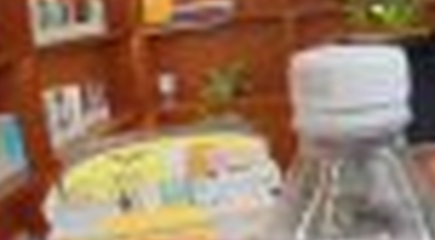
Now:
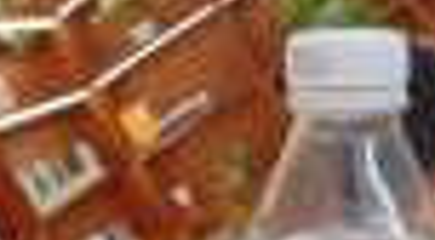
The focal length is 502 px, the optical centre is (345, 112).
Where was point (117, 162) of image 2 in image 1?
[121, 26]
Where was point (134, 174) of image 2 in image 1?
[132, 44]
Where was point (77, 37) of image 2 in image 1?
out of view
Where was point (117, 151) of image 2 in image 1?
[126, 16]
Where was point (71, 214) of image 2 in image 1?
[61, 54]
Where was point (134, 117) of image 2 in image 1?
out of view
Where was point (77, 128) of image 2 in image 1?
out of view
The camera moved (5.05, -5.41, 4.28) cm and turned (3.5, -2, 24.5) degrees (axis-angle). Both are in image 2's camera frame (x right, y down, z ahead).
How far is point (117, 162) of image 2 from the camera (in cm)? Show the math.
Match in image 1: (121, 26)
Lens distortion: too large to triangulate
Depth ~ 250.1 cm
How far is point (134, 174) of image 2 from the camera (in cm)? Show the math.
Match in image 1: (132, 44)
Lens distortion: too large to triangulate
Depth ~ 245.0 cm
